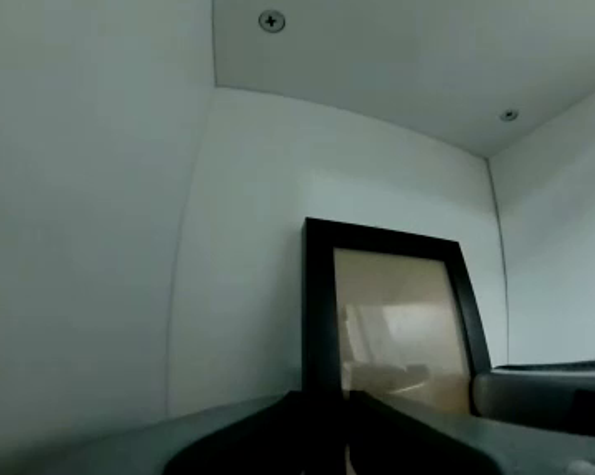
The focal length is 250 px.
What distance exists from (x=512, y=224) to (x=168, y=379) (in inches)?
10.96

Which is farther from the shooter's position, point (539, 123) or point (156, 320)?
point (539, 123)

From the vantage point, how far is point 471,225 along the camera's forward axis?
0.586 feet

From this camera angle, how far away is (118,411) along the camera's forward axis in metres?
0.065

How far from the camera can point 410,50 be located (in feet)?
0.419

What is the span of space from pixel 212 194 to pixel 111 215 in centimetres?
8.4

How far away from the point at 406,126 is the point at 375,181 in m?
0.065

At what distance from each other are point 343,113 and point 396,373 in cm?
18.4

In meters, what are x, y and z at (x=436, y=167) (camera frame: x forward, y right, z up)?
(0.188, 0.114, 0.061)

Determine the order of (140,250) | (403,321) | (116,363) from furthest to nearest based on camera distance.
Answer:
(403,321), (140,250), (116,363)

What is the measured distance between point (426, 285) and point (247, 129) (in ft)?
0.505

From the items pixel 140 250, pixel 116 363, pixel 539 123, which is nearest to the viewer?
pixel 116 363

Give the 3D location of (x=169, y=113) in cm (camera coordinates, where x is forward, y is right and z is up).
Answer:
(10.5, -5.8, 5.7)

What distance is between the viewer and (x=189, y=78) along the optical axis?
0.392 ft

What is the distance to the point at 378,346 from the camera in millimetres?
117

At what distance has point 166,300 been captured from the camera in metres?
0.126

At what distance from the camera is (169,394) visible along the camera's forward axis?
0.377 feet

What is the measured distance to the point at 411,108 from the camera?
0.171 metres

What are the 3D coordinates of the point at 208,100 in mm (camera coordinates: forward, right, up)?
(162, -62, 94)

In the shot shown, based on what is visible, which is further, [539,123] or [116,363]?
[539,123]

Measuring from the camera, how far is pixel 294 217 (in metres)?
0.156

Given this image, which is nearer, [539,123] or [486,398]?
[486,398]

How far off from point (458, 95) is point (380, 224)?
0.113 m
